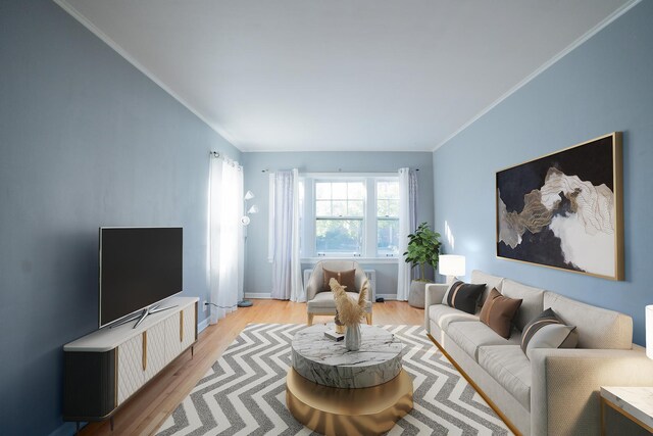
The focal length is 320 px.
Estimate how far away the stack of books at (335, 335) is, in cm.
273.2
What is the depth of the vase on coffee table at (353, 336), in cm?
250.2
